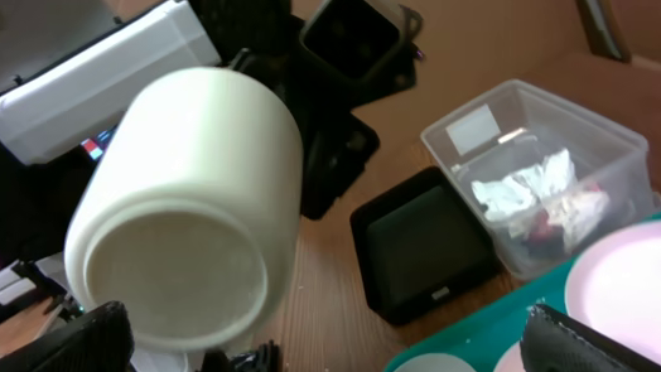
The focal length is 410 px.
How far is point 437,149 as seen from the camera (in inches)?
29.02

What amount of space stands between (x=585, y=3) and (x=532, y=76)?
0.173 metres

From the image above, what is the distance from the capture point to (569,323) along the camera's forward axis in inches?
3.22

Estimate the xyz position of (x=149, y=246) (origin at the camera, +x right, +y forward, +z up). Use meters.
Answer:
(-0.048, 0.108, -0.016)

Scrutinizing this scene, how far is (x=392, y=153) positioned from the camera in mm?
981

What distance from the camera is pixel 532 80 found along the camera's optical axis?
885 millimetres

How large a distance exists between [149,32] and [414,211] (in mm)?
558

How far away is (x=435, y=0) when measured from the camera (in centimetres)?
84.7

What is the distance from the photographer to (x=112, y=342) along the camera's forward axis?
8.7 centimetres

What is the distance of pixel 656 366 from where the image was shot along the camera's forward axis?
0.216 ft

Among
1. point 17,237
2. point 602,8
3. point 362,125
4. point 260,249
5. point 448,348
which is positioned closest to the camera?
point 260,249

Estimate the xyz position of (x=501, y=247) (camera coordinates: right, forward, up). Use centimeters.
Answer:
(21.0, 50.6, -7.6)

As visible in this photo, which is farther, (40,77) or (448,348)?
(448,348)

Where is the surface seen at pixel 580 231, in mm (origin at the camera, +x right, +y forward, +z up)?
(292, 479, -53)

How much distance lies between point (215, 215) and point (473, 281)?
1.610 ft

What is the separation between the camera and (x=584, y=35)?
0.900 metres

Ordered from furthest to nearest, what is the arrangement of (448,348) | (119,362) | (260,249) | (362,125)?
(448,348) → (362,125) → (260,249) → (119,362)

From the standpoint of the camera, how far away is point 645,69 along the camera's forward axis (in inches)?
27.43

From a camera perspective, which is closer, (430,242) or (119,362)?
(119,362)

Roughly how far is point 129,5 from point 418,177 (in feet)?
2.058

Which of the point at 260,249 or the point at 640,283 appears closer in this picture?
the point at 260,249

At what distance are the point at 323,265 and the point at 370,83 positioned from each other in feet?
1.897

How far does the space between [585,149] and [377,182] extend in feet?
1.396
